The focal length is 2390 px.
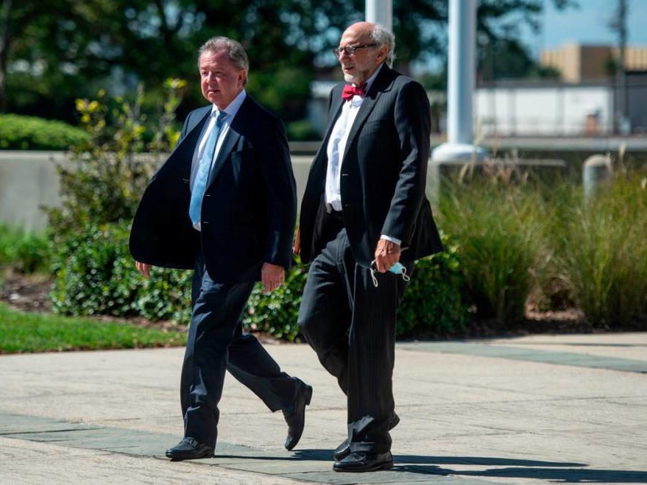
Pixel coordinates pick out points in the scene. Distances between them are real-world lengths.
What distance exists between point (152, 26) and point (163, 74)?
2.86 m

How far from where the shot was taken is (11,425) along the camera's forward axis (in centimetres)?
1185

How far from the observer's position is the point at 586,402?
1333 cm

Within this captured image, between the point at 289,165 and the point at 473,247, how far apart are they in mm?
8992

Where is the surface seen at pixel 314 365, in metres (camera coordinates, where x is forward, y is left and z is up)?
(16.06, 0.06, -0.83)

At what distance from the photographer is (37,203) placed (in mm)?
28878

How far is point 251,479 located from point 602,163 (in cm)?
1373

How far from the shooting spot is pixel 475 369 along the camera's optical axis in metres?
15.6

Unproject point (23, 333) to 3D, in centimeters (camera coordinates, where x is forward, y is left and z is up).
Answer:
(1838, 231, -70)

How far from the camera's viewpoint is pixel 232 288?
10.3m

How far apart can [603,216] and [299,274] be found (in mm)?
2978

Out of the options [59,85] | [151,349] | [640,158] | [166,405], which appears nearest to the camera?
[166,405]

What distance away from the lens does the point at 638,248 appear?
63.1ft

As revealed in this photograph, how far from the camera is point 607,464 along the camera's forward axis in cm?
1021

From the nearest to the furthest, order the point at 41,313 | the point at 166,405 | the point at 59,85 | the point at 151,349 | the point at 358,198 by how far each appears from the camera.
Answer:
1. the point at 358,198
2. the point at 166,405
3. the point at 151,349
4. the point at 41,313
5. the point at 59,85

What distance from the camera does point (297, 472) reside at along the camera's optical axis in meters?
9.85

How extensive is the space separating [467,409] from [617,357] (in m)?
3.95

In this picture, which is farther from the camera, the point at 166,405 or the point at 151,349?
the point at 151,349

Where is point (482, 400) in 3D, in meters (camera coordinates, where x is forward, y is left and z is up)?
(13.44, -0.89, -0.89)

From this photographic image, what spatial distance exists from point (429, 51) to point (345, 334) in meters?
47.5

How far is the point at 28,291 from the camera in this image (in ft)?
79.4

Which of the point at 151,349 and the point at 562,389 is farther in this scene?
the point at 151,349

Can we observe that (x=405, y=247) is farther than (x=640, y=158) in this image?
No
